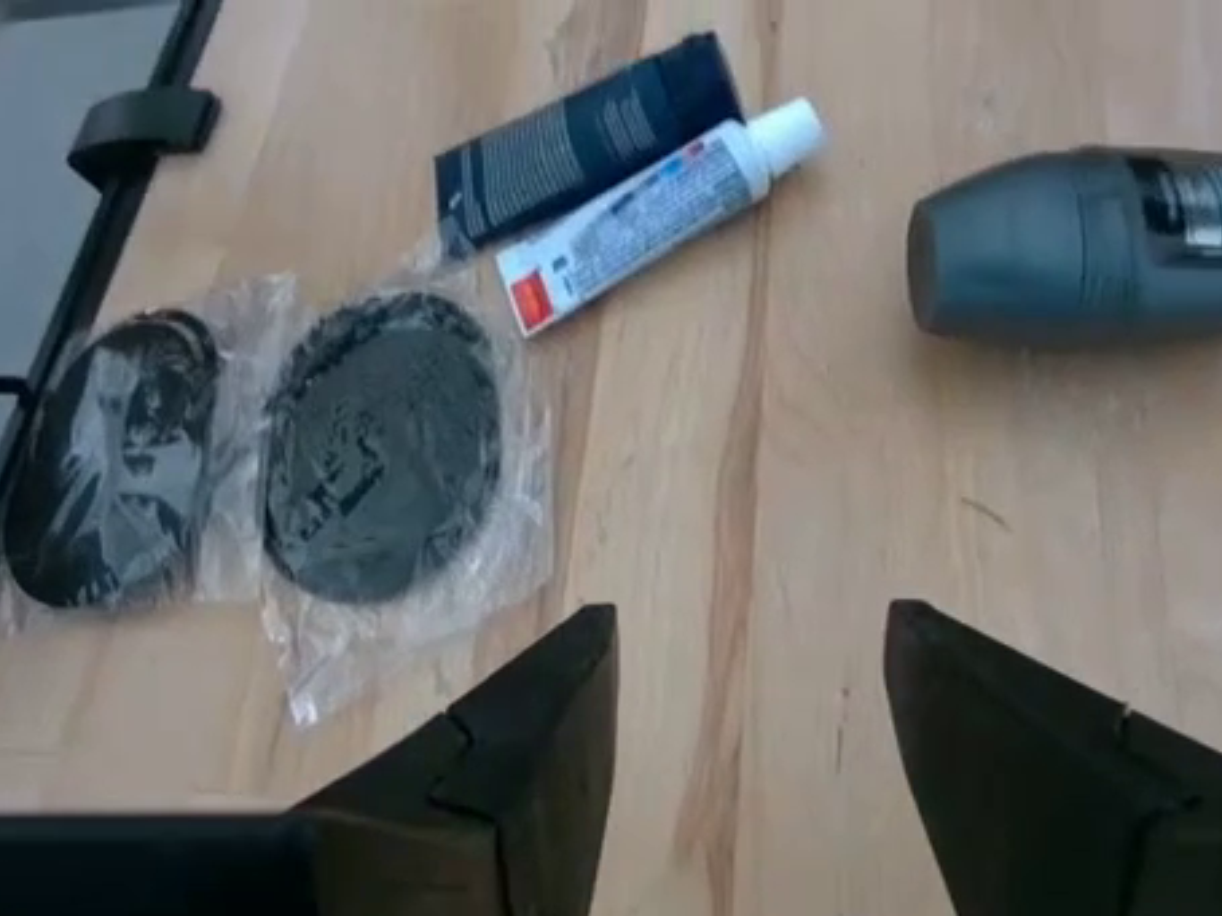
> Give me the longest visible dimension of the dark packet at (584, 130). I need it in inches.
Approx. 3.9in
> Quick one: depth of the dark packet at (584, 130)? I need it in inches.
Approx. 10.1in
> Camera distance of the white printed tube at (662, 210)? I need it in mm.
Approx. 244mm
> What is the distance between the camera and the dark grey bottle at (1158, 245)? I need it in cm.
Approx. 18.7cm
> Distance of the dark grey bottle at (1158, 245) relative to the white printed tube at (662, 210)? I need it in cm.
Approx. 12.5cm
